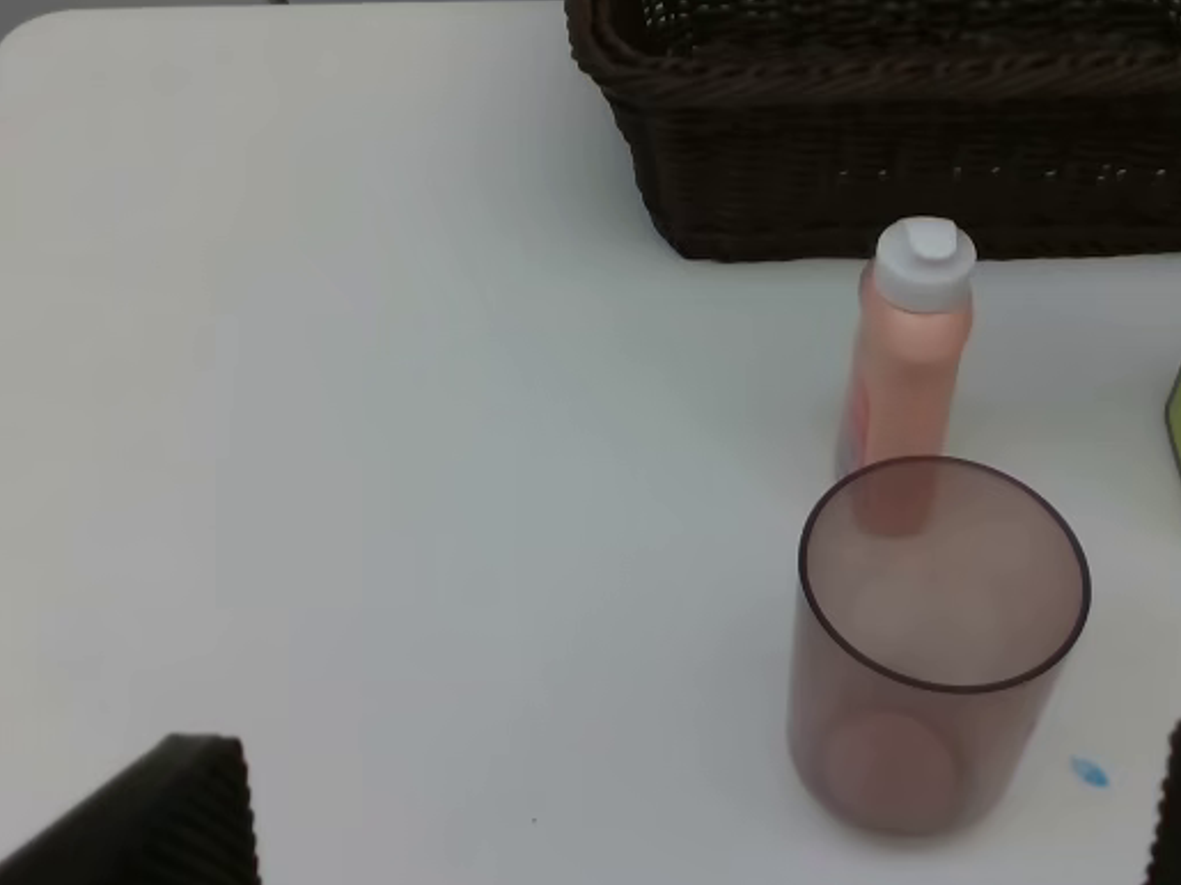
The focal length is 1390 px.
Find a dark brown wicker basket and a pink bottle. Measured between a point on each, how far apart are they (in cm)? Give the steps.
Dark brown wicker basket: pixel (1065, 63), depth ~ 45.7 cm
Pink bottle: pixel (918, 276), depth ~ 38.9 cm
Offset across the image ~ 9.7 cm
Depth offset = 45.7 - 38.9 = 6.8 cm
Straight-line distance = sqrt(offset across the image**2 + depth offset**2) = sqrt(9.7**2 + 6.8**2) = 11.8 cm
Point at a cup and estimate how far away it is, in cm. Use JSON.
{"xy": [943, 613], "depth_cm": 39.7}
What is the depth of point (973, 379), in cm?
51.2
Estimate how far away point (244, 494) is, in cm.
47.8
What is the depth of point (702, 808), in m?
0.405
